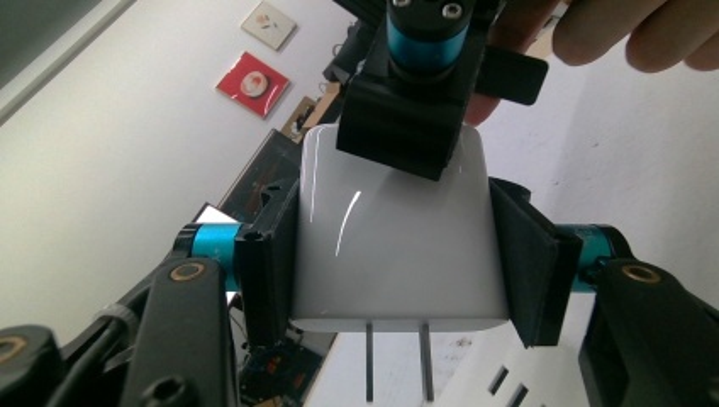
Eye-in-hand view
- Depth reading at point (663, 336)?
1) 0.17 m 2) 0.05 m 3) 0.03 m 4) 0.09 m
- 2
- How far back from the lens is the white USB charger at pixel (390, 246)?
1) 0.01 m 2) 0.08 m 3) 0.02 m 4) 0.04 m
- 2
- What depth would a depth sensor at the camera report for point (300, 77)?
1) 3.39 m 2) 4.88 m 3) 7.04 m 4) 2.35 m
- 1
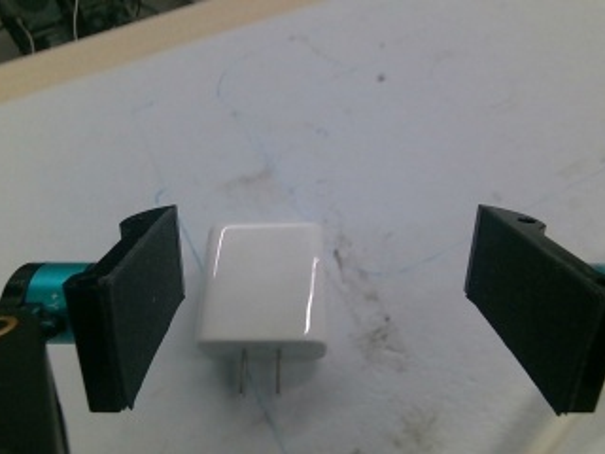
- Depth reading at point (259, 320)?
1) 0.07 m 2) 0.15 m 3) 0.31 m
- 2
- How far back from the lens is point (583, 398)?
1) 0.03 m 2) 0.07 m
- 2
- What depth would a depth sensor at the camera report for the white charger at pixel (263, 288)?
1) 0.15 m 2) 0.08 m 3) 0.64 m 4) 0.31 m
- 1
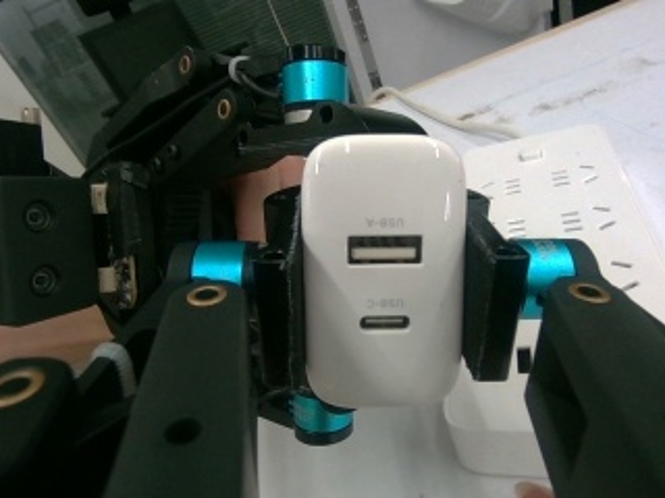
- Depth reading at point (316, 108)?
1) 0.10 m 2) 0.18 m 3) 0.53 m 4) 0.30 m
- 1
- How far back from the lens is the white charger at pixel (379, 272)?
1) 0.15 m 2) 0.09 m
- 2
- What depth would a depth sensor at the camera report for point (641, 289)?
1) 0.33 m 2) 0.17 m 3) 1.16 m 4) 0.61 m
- 2
